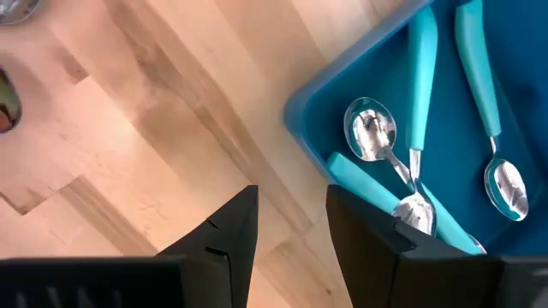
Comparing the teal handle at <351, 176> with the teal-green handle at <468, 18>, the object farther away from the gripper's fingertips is the teal-green handle.
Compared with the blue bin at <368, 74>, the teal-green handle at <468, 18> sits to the right in the photo.
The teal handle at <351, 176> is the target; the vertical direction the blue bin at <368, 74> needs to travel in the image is down.
